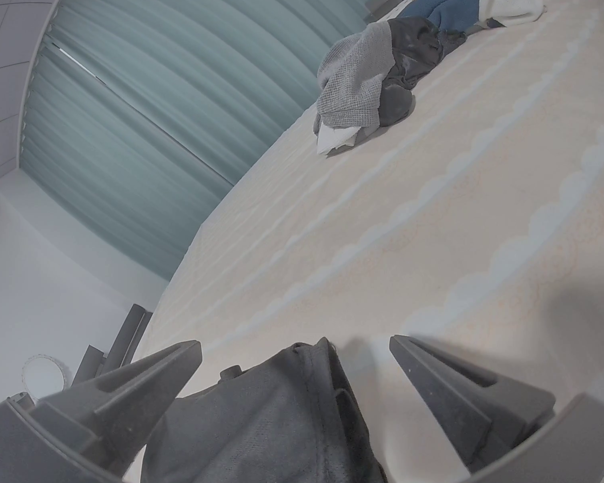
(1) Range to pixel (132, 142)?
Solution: 125.2 centimetres.
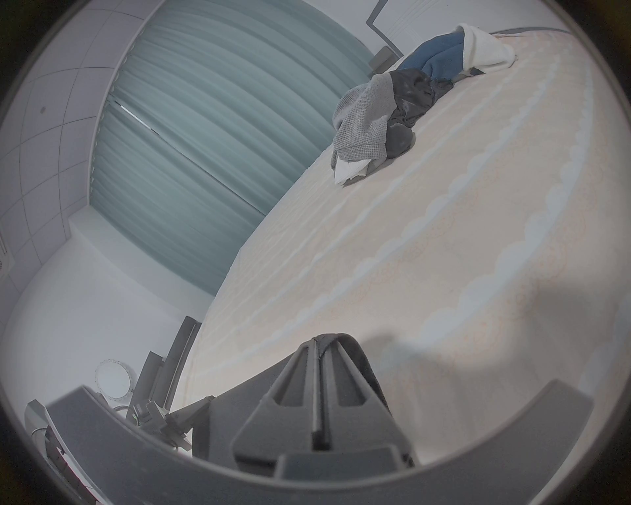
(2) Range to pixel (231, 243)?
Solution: 177.8 centimetres.
